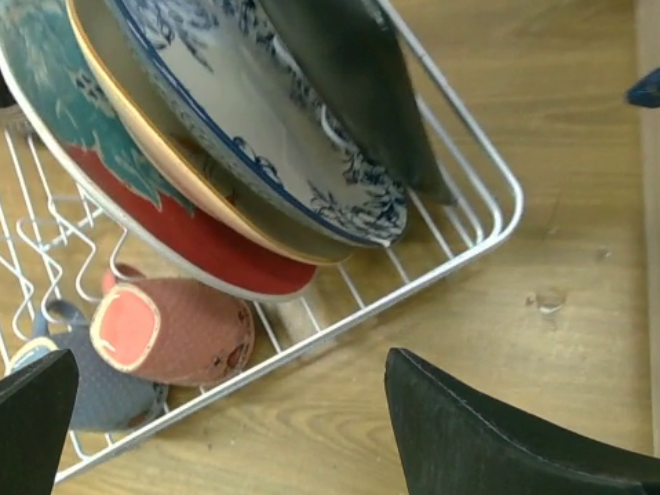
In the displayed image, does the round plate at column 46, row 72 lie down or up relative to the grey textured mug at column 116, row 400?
up

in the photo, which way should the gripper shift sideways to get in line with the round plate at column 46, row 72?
left

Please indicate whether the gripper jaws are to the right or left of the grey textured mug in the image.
right

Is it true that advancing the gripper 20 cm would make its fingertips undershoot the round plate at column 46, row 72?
no

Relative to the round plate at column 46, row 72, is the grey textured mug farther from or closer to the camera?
farther

